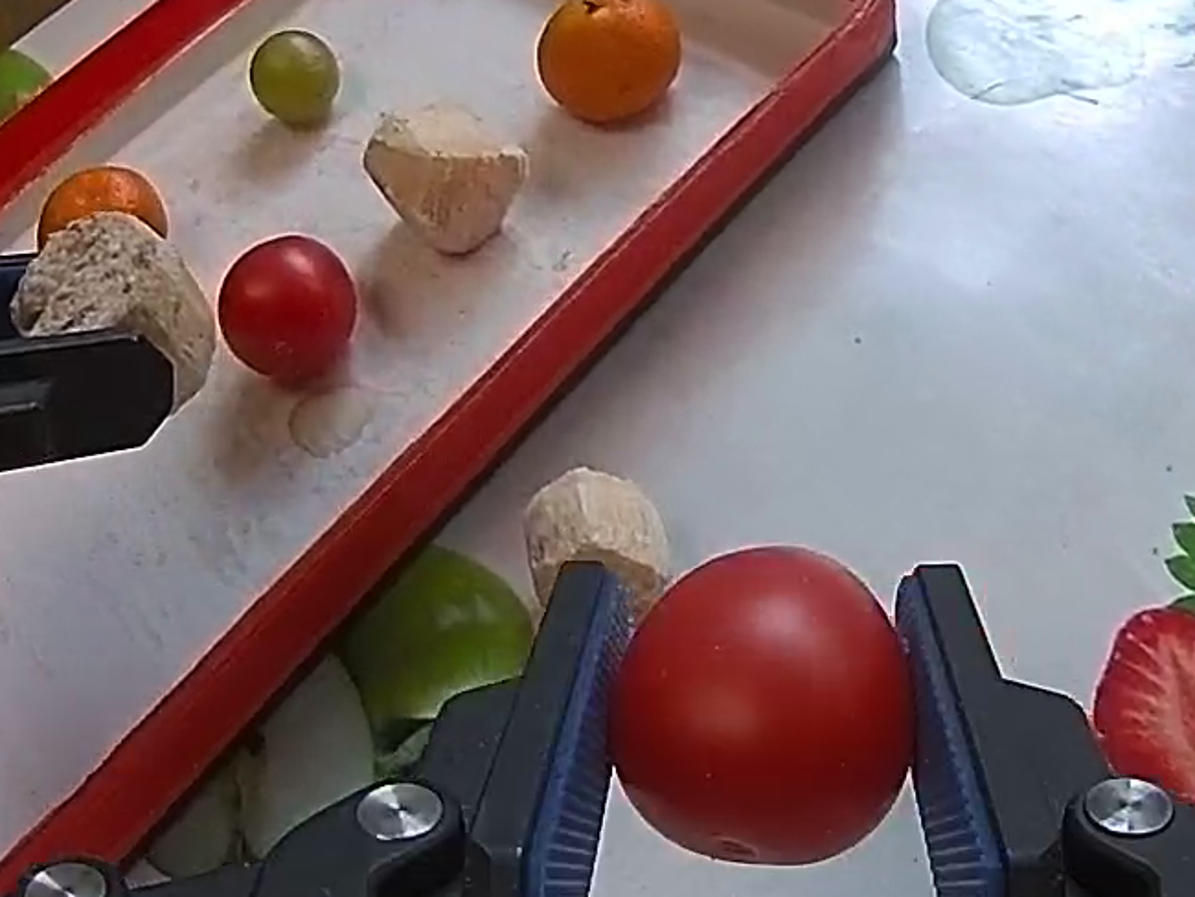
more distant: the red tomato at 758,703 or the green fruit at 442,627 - the green fruit
